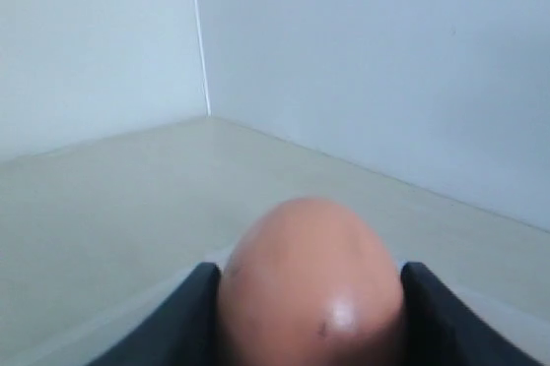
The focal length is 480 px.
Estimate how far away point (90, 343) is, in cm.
33.2
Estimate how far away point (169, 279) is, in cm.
39.8
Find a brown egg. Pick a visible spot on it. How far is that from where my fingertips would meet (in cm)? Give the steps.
Where the fingertips would meet: at (311, 297), depth: about 12.0 cm
Brown egg: at (311, 322), depth: about 8.6 cm
Forward = object depth - fingertip depth = 8.6 - 12.0 = -3.4 cm
Right of the fingertips: about 0.0 cm
Down from the fingertips: about -0.5 cm
Total distance = sqrt(forward^2 + right^2 + down^2) = sqrt((-3.4)^2 + 0.0^2 + (-0.5)^2) = 3.4 cm
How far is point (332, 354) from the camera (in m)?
0.085
